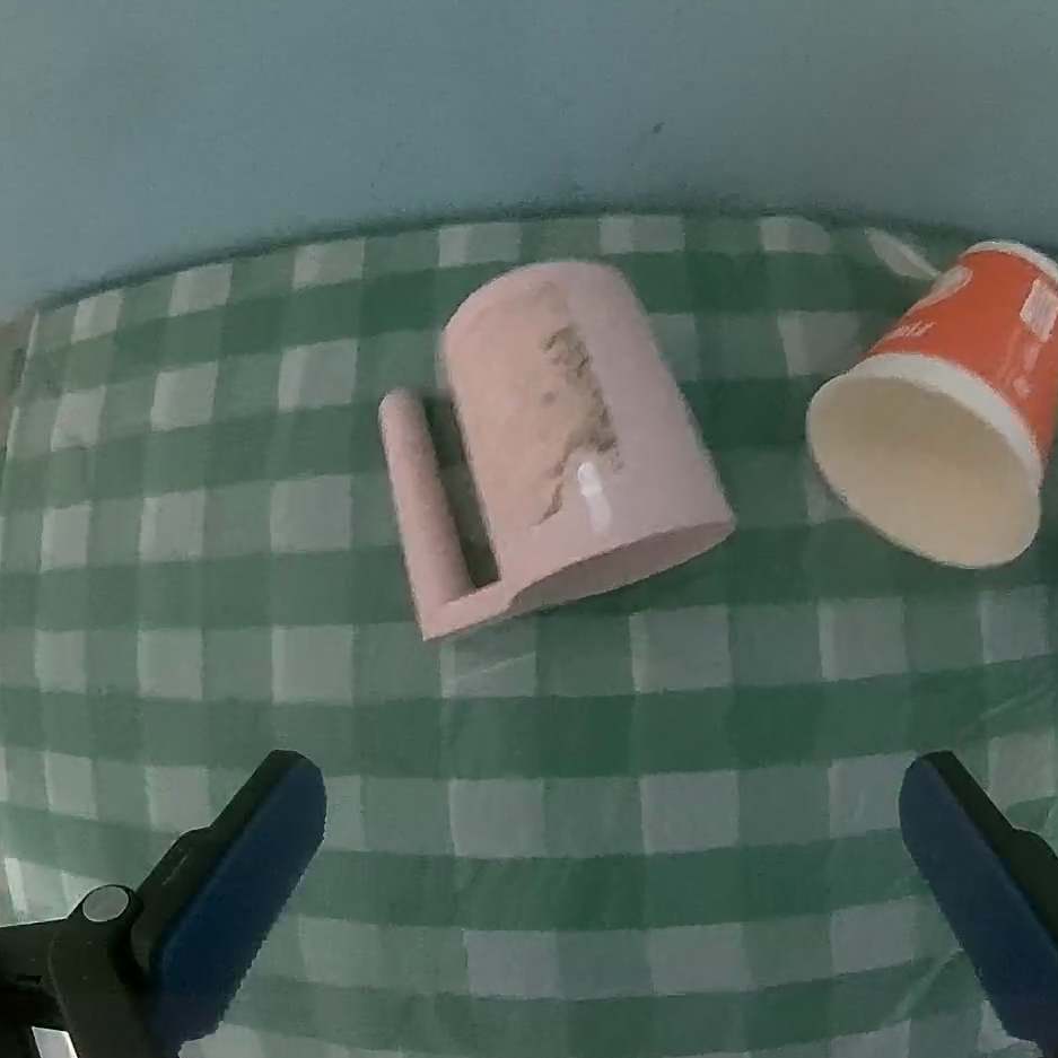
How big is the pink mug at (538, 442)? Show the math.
Physical size ≈ 10.8 cm
Edge pixels: (492, 280), (583, 597)
Size in pixels = √((583 − 492)² + (597 − 280)²) = 330 px
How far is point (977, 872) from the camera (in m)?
0.078
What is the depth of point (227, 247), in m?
0.273
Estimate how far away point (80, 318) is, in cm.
27.1
